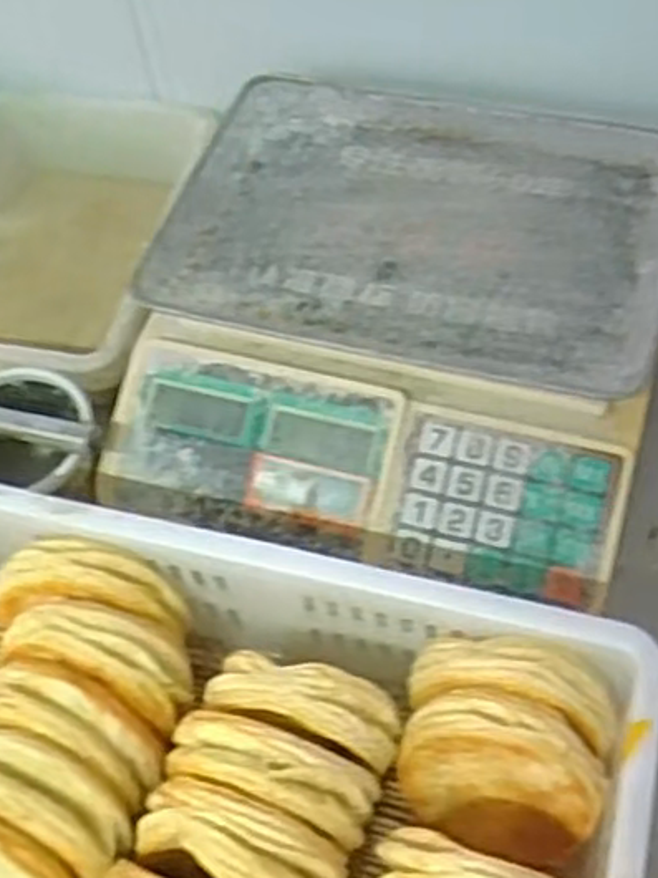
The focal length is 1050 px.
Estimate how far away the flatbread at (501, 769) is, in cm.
54.1
